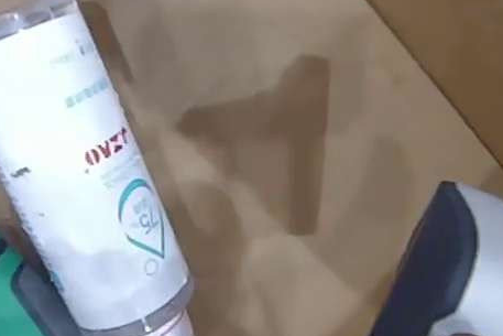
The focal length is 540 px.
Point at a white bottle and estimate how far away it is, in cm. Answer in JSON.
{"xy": [30, 79], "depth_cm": 13.2}
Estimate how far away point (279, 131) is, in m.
0.188
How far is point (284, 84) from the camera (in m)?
0.183
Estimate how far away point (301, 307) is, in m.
0.210
